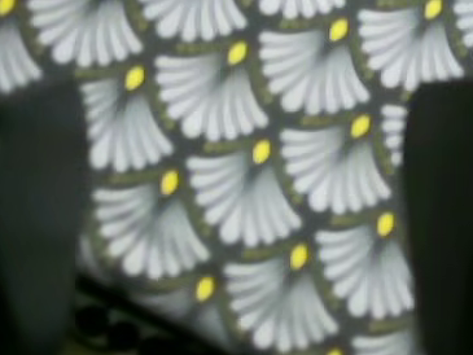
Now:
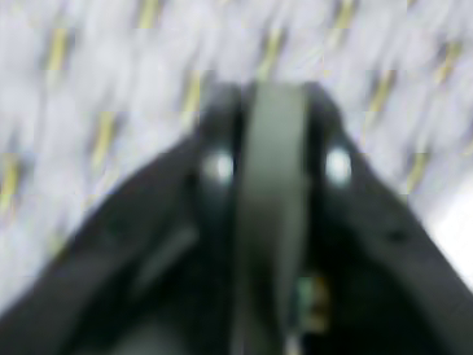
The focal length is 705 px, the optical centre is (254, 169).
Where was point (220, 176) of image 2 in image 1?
moved
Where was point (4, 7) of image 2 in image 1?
out of view
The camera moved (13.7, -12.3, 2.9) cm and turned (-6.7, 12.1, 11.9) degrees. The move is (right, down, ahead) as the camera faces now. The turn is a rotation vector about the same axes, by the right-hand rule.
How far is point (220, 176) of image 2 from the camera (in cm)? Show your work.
In image 1: it moved, so can't triangulate
Estimated depth ~ 9.7 cm
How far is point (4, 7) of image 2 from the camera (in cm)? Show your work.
In image 1: out of view, so can't triangulate
Estimated depth ~ 19.0 cm
